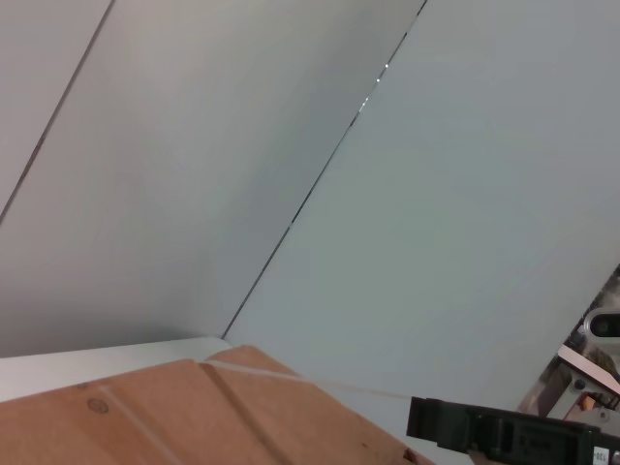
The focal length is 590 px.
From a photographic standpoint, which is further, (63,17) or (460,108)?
(460,108)

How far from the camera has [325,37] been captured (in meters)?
0.701

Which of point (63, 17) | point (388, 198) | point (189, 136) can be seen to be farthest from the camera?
point (388, 198)

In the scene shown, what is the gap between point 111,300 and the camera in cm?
72.1

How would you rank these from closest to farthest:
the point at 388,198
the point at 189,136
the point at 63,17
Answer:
the point at 63,17, the point at 189,136, the point at 388,198

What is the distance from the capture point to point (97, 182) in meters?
0.627

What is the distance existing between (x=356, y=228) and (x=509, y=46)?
0.960ft

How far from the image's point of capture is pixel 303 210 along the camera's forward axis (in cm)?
82.6

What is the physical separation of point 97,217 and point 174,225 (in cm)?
9.8

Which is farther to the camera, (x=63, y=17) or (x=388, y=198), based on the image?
(x=388, y=198)

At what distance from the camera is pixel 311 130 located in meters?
0.768

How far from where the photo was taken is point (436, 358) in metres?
0.748

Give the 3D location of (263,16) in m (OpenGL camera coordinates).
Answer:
(-0.042, 0.234, -0.637)

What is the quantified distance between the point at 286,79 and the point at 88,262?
1.019 feet

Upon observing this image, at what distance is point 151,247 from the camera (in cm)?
71.5

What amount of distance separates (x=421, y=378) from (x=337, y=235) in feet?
0.706

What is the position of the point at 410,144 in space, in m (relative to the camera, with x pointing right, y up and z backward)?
(0.139, 0.118, -0.768)

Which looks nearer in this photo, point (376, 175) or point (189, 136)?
point (189, 136)

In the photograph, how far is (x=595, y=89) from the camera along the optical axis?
68.5 cm

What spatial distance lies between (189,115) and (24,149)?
0.561ft

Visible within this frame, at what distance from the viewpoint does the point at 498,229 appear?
72.2 centimetres

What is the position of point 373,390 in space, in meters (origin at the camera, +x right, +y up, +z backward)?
(0.092, -0.205, -0.779)

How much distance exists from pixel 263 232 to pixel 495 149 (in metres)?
0.320
